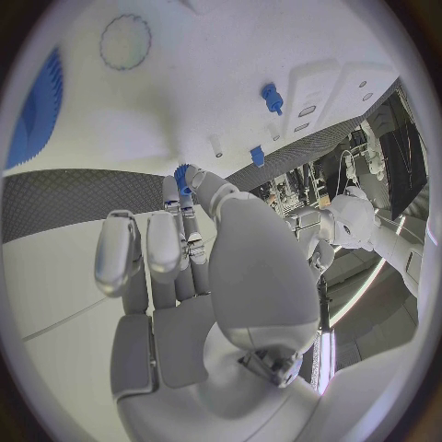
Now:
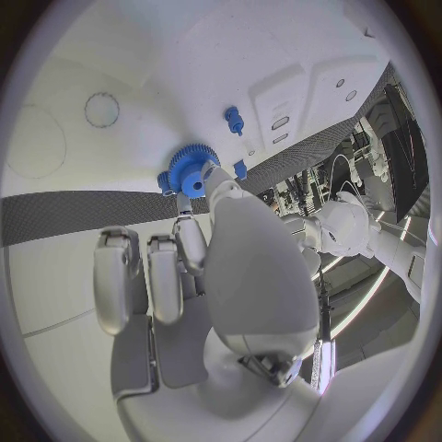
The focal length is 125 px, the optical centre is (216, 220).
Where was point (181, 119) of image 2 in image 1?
[220, 83]
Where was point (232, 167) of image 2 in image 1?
[249, 152]
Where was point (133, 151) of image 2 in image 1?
[152, 116]
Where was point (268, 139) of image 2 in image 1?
[291, 126]
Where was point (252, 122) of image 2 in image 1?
[285, 105]
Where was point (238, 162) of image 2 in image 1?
[255, 148]
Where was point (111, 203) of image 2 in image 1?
[112, 190]
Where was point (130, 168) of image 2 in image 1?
[142, 141]
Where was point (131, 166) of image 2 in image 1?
[144, 137]
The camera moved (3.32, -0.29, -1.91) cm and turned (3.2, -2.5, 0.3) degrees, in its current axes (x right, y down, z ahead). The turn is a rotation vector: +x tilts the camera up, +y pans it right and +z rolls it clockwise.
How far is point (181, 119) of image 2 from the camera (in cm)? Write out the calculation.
Same point in image 1: (220, 83)
Lens distortion: too large to triangulate
Depth ≈ 8.7 cm
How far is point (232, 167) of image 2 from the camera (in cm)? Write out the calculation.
Same point in image 1: (249, 152)
Lens distortion: too large to triangulate
Depth ≈ 21.2 cm
